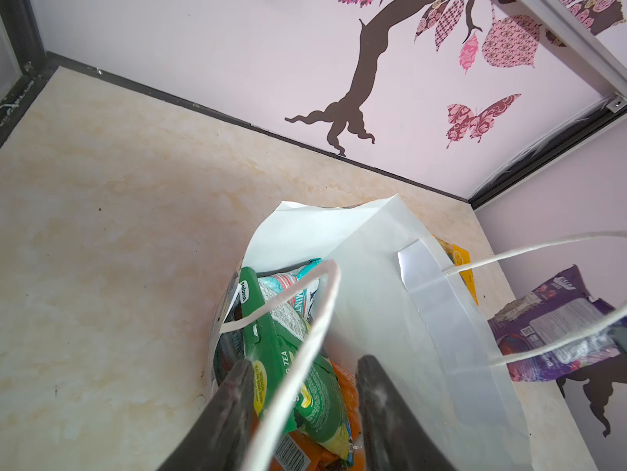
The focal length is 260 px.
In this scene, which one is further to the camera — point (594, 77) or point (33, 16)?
point (594, 77)

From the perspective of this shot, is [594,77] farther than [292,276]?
Yes

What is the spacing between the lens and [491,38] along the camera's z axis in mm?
533

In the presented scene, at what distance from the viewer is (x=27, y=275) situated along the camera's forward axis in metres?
0.289

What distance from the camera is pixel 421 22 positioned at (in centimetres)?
49.3

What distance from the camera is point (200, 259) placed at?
0.393m

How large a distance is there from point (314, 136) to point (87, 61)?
0.471 m

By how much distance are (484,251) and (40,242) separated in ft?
3.206

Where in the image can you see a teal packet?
(290, 281)

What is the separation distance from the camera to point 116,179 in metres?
0.384

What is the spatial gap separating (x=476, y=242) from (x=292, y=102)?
25.86 inches

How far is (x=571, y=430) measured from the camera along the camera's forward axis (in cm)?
61.2

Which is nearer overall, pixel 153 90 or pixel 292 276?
pixel 292 276

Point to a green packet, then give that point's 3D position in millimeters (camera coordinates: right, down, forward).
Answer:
(278, 367), at (-26, 91, 198)

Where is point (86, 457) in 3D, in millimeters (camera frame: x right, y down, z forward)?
(-220, 200, 254)

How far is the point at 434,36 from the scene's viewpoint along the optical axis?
20.35 inches

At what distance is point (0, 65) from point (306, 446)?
66.2 cm

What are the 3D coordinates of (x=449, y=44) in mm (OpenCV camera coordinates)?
(278, -367, 534)

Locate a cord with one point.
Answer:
(325, 309)

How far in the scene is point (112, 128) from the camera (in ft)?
1.372
